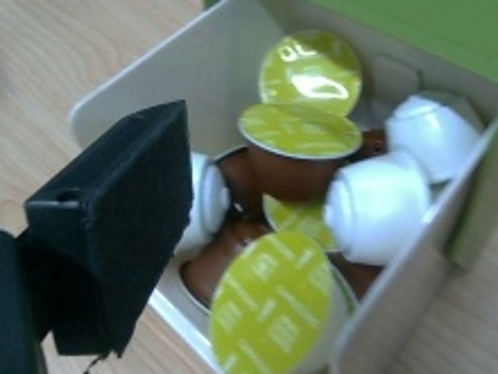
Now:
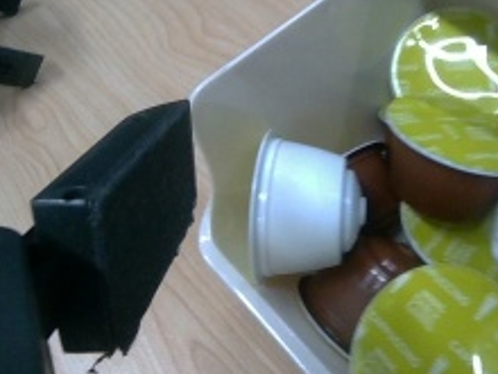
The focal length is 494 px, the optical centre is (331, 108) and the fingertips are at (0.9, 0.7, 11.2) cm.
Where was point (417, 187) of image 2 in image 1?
[267, 175]
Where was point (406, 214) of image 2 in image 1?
[267, 200]
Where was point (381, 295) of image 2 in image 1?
[235, 262]
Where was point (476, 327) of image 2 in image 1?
[296, 273]
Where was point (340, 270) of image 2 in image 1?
[209, 250]
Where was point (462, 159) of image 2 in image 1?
[291, 148]
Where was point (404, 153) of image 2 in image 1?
[252, 148]
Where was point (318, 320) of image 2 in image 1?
[193, 293]
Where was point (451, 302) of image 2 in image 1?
[282, 258]
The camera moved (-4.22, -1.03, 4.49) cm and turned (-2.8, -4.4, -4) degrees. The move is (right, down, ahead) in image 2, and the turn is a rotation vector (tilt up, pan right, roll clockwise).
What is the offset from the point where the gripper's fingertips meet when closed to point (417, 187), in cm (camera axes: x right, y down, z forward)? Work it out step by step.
In image 1: (267, 175)
Lens distortion: small
Corrected for the turn = (267, 175) rotated by (2.8, 4.4, 4) degrees = (302, 147)
Parallax in x = 302 - 417 = -115 px
Pixels from centre = 302 - 331 = -29 px
Depth = (focal length * move right - pixels from centre * move ahead) / parallax = (494 * (-4.22) - (-29) * 4.49) / (-115) = (-2084.68 - (-130.21)) / (-115) = -1954.47 / (-115) = 17.0 cm
Right of the camera = (x - centre x) * depth / focal length = (417 - 331) * 17.0 / 494 = 3.0 cm
Down from the camera = (y - centre y) * depth / focal length = (187 - 108) * 17.0 / 494 = 2.7 cm
Offset = (right, down, depth) - fingertips = (3.0, 2.7, 17.0) - (0.9, 0.7, 11.2) = (2.1, 2.0, 5.8) cm
Between the fingers? no
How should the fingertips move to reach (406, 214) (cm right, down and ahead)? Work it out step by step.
In image 1: (267, 200)
Lens distortion: small
Corrected for the turn = (267, 200) rotated by (2.8, 4.4, 4) degrees = (300, 171)
Parallax in x = 300 - 406 = -106 px
Pixels from centre = 300 - 331 = -31 px
Depth = (focal length * move right - pixels from centre * move ahead) / parallax = (494 * (-4.22) - (-31) * 4.49) / (-106) = (-2084.68 - (-139.19)) / (-106) = -1945.49 / (-106) = 18.4 cm
Right of the camera = (x - centre x) * depth / focal length = (406 - 331) * 18.4 / 494 = 2.8 cm
Down from the camera = (y - centre y) * depth / focal length = (214 - 108) * 18.4 / 494 = 3.9 cm
Offset = (right, down, depth) - fingertips = (2.8, 3.9, 18.4) - (0.9, 0.7, 11.2) = (1.9, 3.2, 7.2) cm
Between the fingers? no
